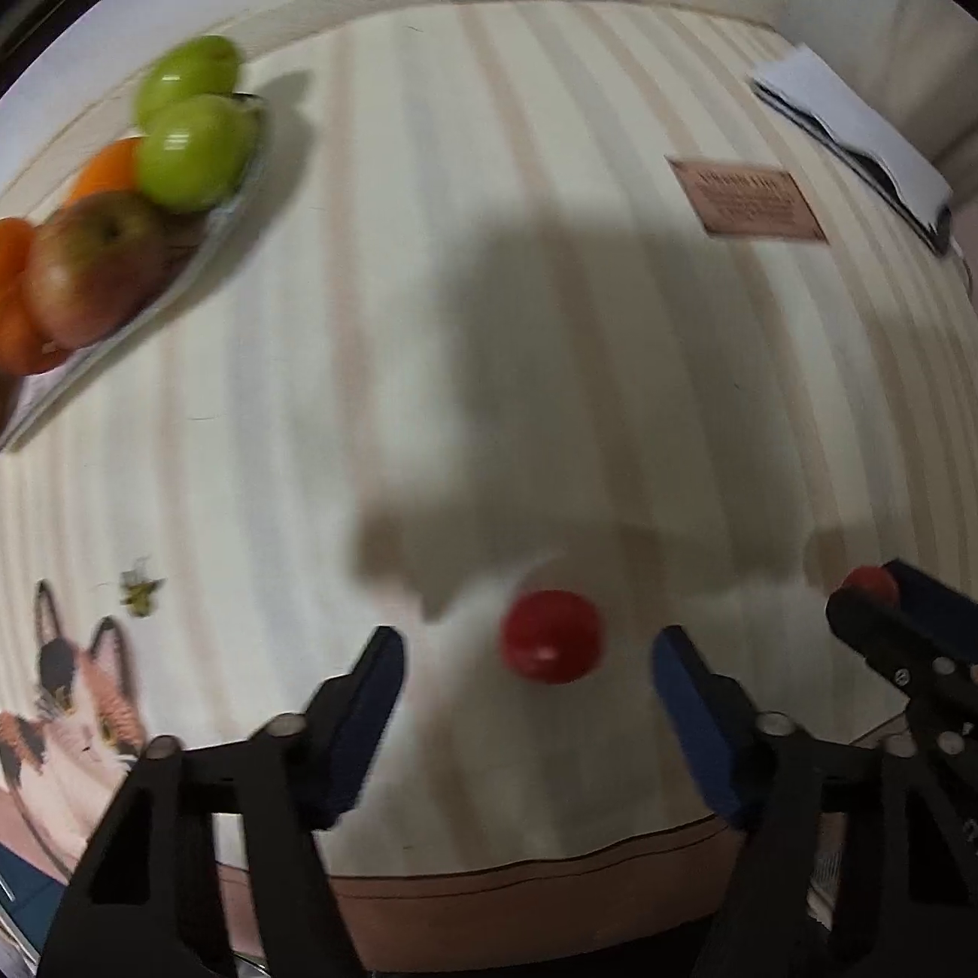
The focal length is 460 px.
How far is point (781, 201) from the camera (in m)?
0.161
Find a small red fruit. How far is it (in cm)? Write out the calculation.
Location: (551, 636)
Edge pixels: (500, 637), (601, 637)
Span in the image = 601 - 500 = 101 px
True span ~ 3.2 cm
Depth = focal length * true span / span in the image = 460 * 3.2 / 101 = 14.6 cm
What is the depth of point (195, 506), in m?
0.141
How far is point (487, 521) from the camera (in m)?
0.147
